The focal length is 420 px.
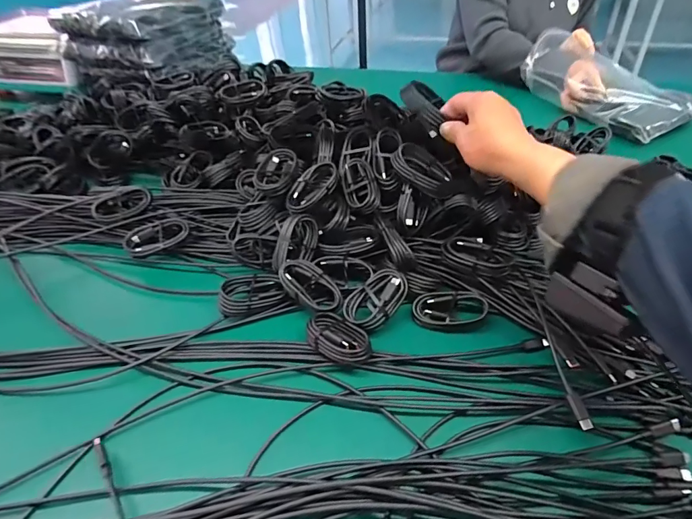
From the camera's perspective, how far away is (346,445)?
1.583ft

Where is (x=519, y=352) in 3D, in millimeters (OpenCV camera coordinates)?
(165, 88, 384)

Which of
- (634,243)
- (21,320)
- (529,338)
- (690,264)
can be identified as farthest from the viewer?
(21,320)

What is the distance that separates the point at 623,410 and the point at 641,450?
3.7 centimetres

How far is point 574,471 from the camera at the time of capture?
298 mm

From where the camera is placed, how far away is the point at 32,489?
13.19 inches

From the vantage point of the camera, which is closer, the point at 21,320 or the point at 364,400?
the point at 364,400

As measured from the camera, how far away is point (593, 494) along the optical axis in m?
0.284

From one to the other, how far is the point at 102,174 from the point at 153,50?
347 millimetres

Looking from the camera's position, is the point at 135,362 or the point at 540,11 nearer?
the point at 135,362

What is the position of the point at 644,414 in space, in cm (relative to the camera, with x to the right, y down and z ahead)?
(25.0, 13.0, 33.0)

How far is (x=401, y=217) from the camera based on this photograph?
0.475 meters

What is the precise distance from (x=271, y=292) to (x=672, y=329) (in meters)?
0.360

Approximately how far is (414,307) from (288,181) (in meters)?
0.221

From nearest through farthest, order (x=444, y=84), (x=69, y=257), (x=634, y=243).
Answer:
1. (x=634, y=243)
2. (x=69, y=257)
3. (x=444, y=84)

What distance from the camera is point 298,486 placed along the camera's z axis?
0.296 meters

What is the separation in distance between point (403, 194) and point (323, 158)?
12.3 cm

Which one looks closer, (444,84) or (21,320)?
(21,320)

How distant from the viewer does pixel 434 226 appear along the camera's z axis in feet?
1.650

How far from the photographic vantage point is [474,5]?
40.17 inches

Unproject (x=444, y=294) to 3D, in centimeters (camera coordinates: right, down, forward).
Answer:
(10.4, 3.6, 42.9)

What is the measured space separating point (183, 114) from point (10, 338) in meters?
0.440

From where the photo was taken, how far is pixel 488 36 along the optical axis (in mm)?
998
